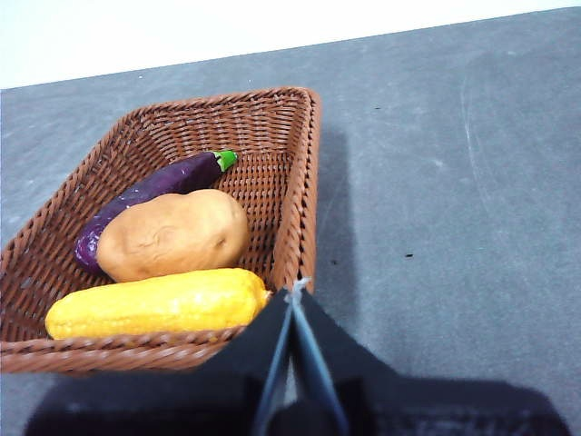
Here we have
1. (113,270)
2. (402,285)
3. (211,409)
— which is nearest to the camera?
(211,409)

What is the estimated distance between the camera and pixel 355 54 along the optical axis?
62.5 cm

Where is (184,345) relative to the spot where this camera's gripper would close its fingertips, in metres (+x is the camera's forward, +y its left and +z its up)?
(0.045, 0.049, -0.030)

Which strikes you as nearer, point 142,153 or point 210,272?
point 210,272

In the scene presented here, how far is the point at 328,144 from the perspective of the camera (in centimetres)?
42.6

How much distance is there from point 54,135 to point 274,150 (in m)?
0.341

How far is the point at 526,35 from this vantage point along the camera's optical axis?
570 millimetres

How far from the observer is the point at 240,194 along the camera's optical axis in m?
0.362

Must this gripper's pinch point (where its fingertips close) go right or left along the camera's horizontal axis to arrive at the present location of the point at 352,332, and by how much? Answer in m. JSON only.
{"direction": "right", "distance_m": 0.033}

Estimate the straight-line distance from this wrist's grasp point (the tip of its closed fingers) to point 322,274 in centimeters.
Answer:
15.4

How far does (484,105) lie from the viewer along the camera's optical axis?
1.431ft

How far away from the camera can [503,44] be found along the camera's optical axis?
56.0cm

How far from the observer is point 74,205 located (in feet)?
0.997

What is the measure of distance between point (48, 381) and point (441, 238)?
0.274 meters

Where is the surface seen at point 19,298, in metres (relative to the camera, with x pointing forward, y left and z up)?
(0.245, 0.166, -0.049)

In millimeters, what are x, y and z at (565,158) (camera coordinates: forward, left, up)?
(345, -224, 49)

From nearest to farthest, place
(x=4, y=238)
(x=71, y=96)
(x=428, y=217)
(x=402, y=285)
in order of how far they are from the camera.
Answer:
(x=402, y=285) → (x=428, y=217) → (x=4, y=238) → (x=71, y=96)

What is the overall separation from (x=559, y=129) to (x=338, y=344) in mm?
387

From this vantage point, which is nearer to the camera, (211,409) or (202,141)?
(211,409)

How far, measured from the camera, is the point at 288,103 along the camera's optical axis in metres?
0.386

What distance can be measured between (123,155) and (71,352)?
0.734ft

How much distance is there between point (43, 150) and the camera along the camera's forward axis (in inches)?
20.53

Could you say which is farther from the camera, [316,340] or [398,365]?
[398,365]

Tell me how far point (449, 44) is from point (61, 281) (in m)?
0.574

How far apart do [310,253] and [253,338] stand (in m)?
0.124

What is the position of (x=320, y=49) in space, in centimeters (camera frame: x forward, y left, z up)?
(66.8, -3.6, 27.2)

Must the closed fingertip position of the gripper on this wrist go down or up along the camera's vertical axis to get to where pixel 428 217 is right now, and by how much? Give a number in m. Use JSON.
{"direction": "up", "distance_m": 0.025}
